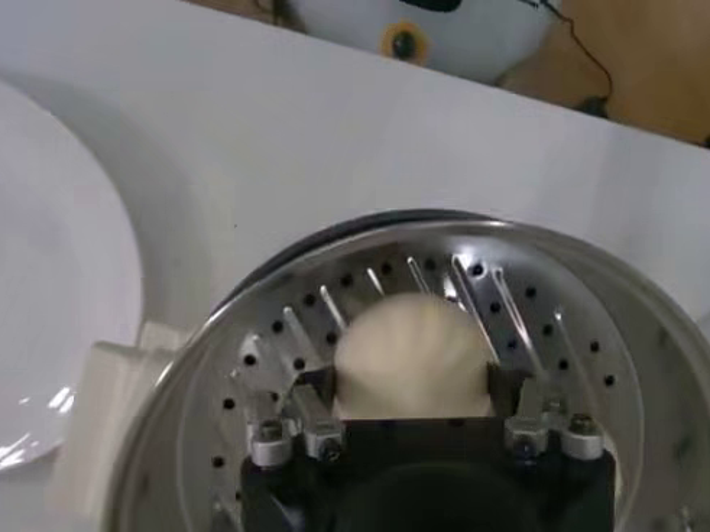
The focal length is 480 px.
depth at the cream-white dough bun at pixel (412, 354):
21.4 centimetres
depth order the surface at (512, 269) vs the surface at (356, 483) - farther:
the surface at (512, 269)
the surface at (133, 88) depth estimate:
38.7 centimetres
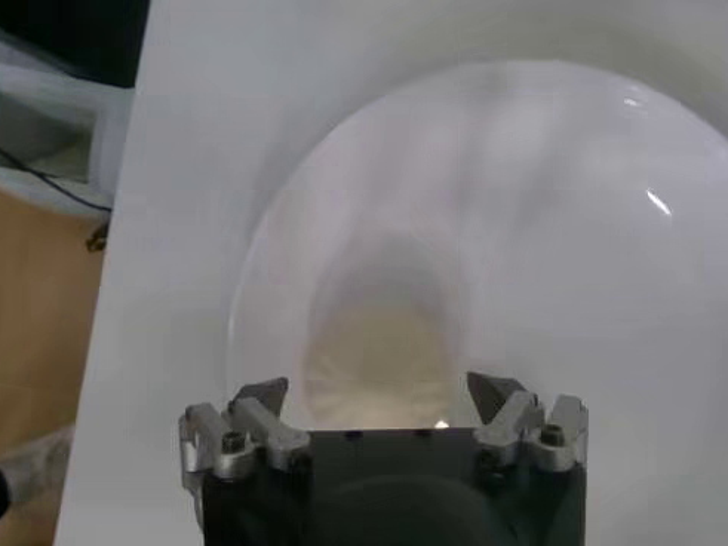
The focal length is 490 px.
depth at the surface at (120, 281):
28.3 centimetres
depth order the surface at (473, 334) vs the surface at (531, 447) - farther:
the surface at (473, 334)
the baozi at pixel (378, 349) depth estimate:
27.8 centimetres
